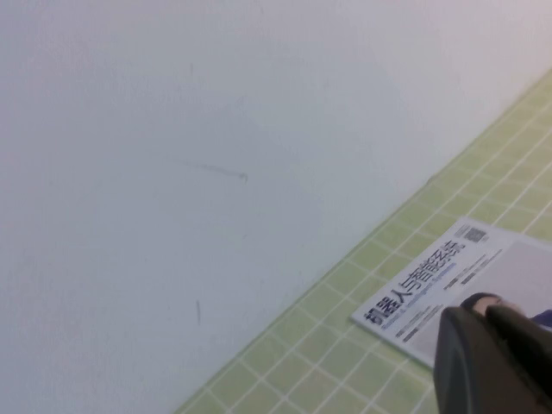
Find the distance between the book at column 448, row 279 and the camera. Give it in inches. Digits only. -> 24.7
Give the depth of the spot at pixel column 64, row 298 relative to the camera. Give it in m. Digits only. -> 0.474
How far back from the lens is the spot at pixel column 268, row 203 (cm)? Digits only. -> 60.4
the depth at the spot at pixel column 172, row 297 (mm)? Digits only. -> 552
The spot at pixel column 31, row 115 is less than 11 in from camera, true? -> No.
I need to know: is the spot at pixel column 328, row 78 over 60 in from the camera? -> No.
